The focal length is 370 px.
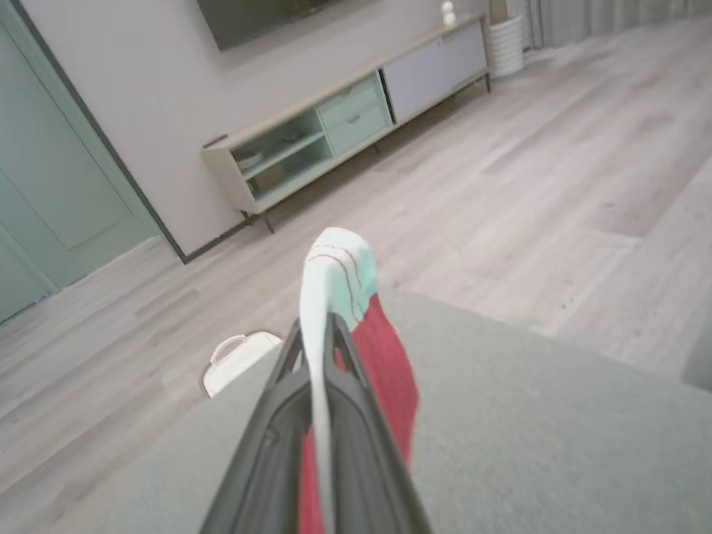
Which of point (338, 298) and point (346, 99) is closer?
point (338, 298)

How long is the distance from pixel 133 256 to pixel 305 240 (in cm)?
170.0

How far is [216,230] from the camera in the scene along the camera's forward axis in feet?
7.15

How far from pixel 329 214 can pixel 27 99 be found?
2163mm

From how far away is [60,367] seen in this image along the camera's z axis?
158.5 centimetres

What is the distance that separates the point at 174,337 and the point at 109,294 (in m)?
1.06

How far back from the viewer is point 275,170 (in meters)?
2.09

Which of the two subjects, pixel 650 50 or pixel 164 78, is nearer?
pixel 164 78

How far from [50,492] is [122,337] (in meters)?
0.78

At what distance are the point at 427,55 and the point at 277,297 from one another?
1.79m

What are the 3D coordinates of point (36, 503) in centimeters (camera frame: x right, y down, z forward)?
(-96.2, 71.5, 92.4)

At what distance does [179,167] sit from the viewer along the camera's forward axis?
77.97 inches

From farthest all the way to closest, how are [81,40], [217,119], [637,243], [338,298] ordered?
[217,119] → [81,40] → [637,243] → [338,298]

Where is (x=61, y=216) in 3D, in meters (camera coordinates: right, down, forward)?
(-2.134, -0.379, 2.444)

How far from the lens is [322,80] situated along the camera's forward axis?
2.33 m

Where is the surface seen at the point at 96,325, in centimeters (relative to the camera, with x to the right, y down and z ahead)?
(-142.0, 31.5, 183.7)

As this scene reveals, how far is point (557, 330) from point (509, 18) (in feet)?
9.73

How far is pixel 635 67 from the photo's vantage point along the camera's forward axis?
2.15 metres

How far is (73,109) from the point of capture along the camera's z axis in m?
2.26

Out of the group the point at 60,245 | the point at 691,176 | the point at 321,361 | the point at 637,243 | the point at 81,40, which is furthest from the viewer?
the point at 60,245

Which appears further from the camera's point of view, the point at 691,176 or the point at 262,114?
the point at 262,114

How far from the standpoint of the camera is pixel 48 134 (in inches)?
90.06

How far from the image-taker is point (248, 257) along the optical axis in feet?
6.14
